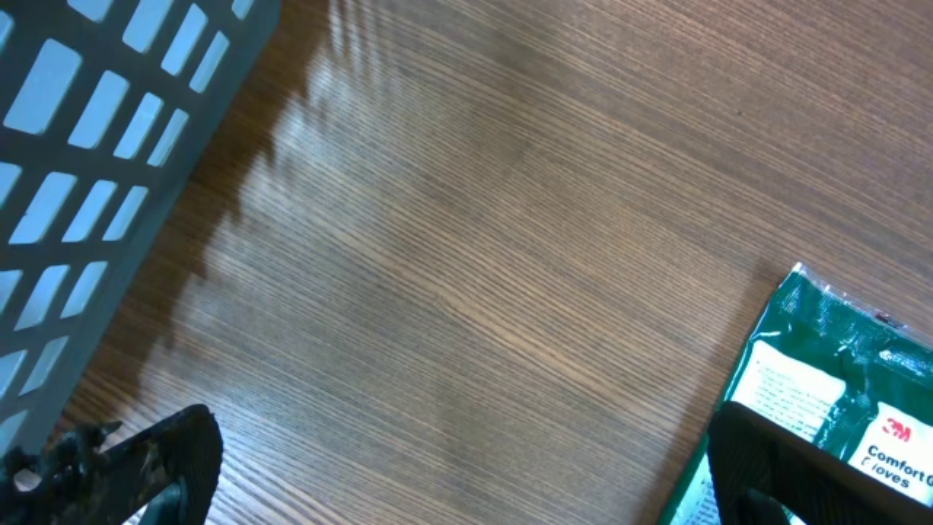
Please estimate how far the green package lies ahead of the gripper tips along its pointing axis. Use centimeters. 13.2 centimeters.
How far must the arm move sideways so the gripper is aligned with the green package? Use centimeters. 19.9 centimeters right.
